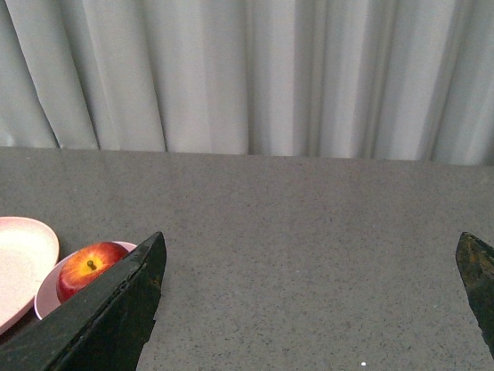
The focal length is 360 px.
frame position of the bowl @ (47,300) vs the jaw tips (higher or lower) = lower
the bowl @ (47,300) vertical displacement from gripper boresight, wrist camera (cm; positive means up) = -26.0
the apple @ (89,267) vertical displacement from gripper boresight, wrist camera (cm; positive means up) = -21.6
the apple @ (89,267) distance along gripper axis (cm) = 19.0
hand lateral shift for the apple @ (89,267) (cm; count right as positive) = -20.6
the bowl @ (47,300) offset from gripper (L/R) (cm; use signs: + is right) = -26.3
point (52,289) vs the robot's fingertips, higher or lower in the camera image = lower
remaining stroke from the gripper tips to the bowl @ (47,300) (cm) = 18.4
